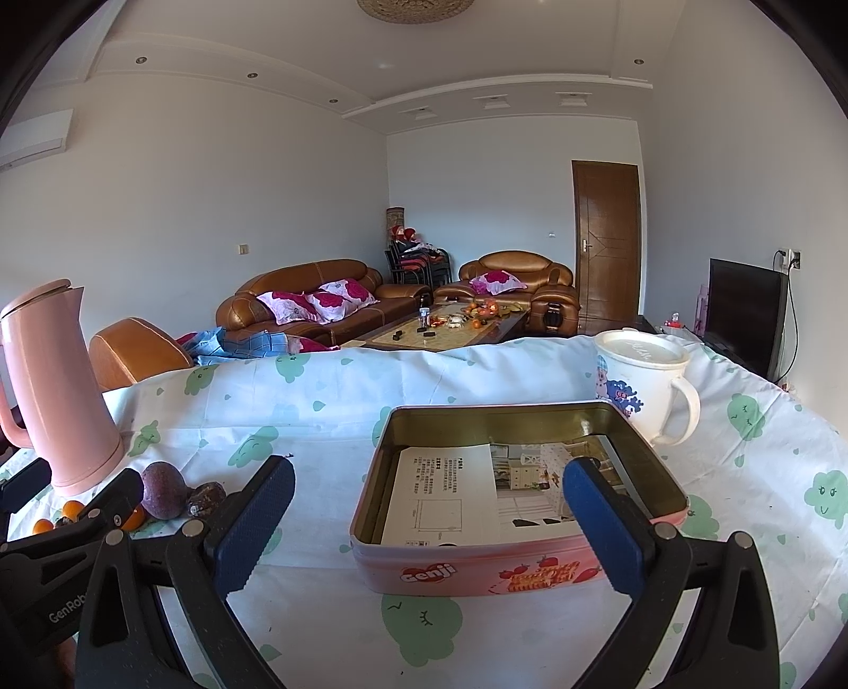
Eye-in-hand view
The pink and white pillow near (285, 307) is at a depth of 2.247 meters.
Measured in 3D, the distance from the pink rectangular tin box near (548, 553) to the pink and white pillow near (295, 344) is 1.555 meters.
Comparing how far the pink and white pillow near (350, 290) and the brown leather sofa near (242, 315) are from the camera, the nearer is the brown leather sofa.
